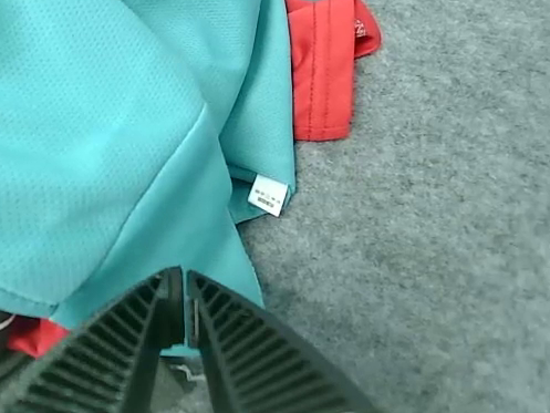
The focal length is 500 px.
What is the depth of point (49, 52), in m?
0.125
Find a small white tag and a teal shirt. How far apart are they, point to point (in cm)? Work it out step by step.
Small white tag: at (268, 195), depth ≈ 19.2 cm
Teal shirt: at (73, 93), depth ≈ 12.4 cm
Offset across the image ≈ 6.2 cm
Depth offset = 19.2 - 12.4 = 6.8 cm
Distance = √(offset across the image² + depth offset²) = √(6.2² + 6.8²) = 9.2 cm
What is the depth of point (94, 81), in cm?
12.8
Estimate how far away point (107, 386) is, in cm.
8.7
